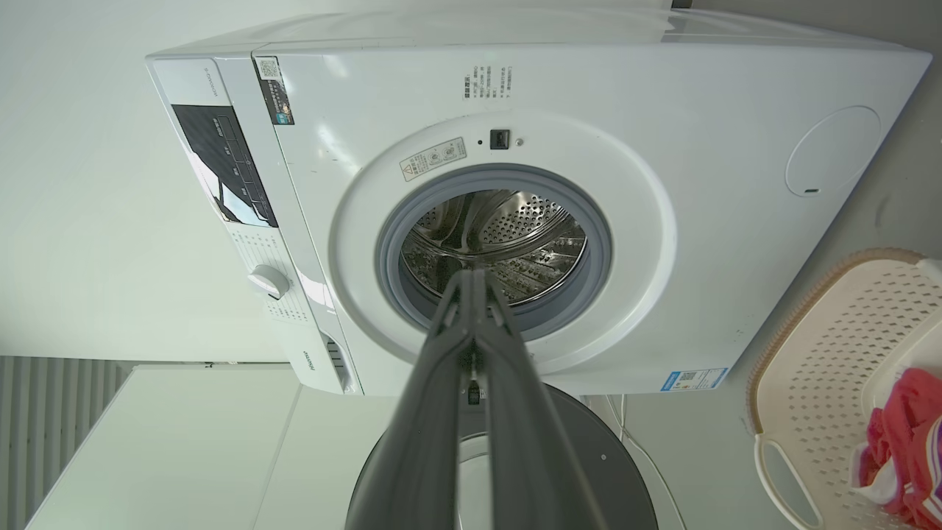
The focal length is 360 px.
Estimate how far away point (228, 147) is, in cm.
40.4
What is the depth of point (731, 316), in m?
0.581
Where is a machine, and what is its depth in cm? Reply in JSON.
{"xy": [613, 153], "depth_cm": 41.9}
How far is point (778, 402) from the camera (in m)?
0.459
